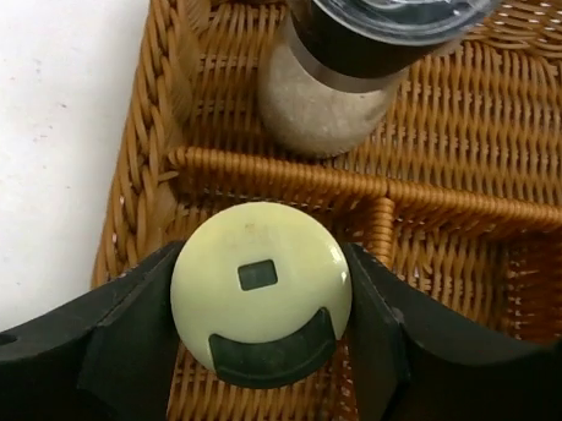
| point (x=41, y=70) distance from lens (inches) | 9.7 |
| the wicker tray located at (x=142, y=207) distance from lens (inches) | 7.0 |
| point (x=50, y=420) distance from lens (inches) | 2.5 |
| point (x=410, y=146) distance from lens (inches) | 10.0 |
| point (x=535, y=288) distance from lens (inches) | 8.7 |
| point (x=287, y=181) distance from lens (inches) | 7.5 |
